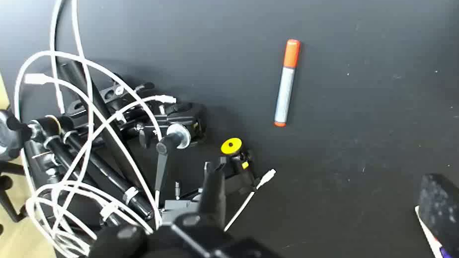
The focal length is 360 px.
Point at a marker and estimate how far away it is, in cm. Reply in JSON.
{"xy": [287, 83], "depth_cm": 54.6}
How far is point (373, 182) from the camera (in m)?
0.601
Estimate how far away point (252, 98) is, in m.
0.571
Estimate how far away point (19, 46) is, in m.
0.587
